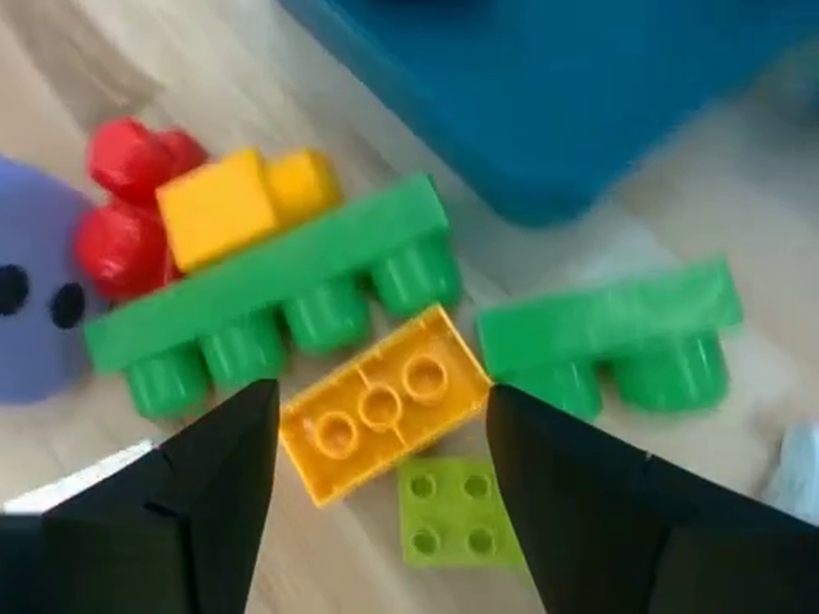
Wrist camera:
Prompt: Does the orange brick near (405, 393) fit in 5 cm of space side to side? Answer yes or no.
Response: Yes

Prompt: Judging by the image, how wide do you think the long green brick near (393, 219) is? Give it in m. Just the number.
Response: 0.020

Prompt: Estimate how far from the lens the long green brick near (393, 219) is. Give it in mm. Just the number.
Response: 166

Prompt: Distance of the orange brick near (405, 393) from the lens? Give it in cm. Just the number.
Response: 16.9

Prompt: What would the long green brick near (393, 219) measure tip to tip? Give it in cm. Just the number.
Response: 12.6

